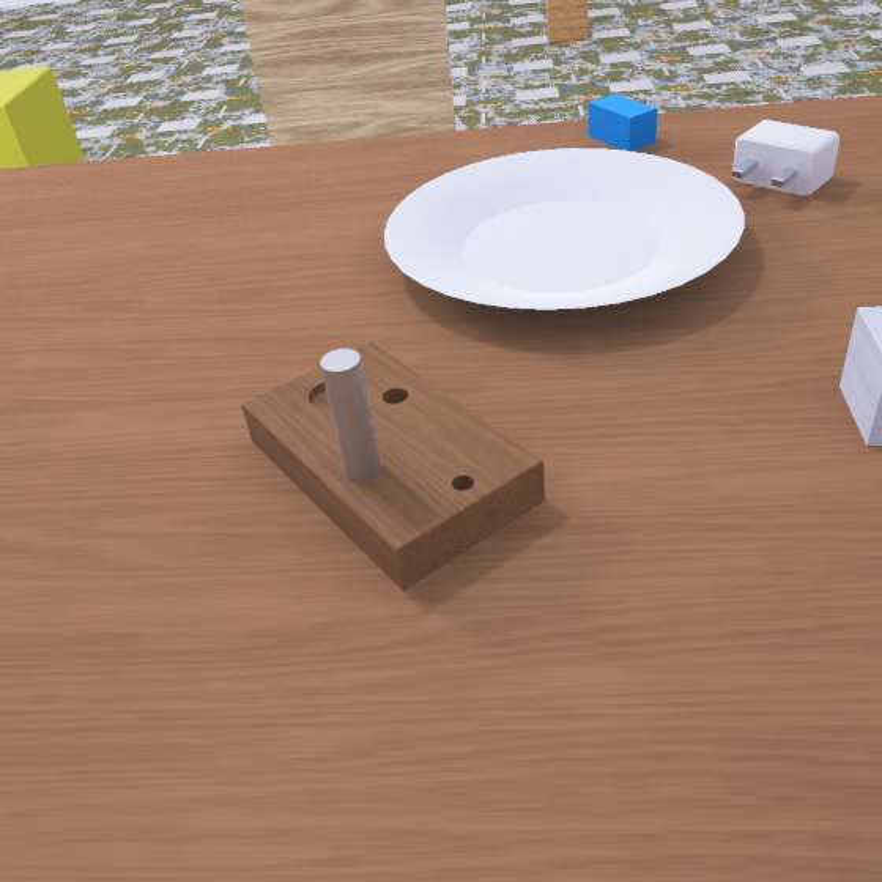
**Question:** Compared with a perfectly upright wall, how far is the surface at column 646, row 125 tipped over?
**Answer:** around 0°

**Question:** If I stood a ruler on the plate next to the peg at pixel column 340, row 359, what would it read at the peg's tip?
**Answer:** around 2 inches

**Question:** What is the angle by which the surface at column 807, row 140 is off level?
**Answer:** around 1°

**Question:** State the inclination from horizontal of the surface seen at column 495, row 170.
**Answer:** around 21°

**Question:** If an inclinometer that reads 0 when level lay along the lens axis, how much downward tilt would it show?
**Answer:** around 39°

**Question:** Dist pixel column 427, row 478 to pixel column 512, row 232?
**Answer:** around 8 inches

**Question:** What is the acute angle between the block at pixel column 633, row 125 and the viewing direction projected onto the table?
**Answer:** around 27°

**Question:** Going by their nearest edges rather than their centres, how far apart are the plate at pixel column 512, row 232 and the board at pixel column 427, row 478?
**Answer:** around 2 inches

